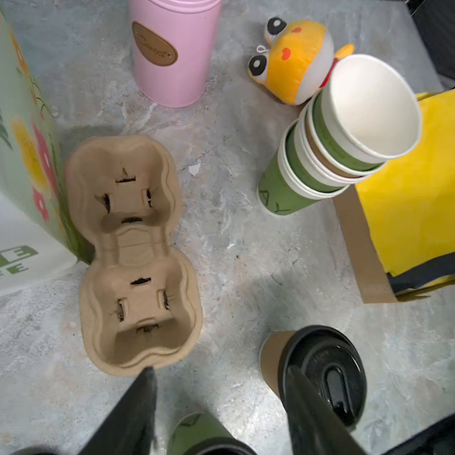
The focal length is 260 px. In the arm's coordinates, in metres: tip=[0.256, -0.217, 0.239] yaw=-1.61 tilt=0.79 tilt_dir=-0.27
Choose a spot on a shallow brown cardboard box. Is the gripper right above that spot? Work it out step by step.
Shallow brown cardboard box: pixel (362, 245)
Going straight down, the gripper lands at: (178, 339)
Error right in the picture: about 0.248 m
Error up in the picture: about 0.104 m
Picture right, in the arm's axes = (cos(yaw), sin(yaw)) = (cos(-1.61), sin(-1.61)) = (-0.039, -0.999)
Picture up, in the arm's axes = (-sin(yaw), cos(yaw)) = (0.999, -0.039)
Move = error right * picture right + error up * picture up = 0.248 * (-0.039, -0.999) + 0.104 * (0.999, -0.039) = (0.094, -0.252) m
Goal = tip + move = (0.256, -0.217) + (0.094, -0.252) = (0.350, -0.469) m
Length of the move = sqrt(0.094^2 + (-0.252)^2) = 0.269 m
Lined up (within 0.02 m)? 0.269 >= 0.02, so no
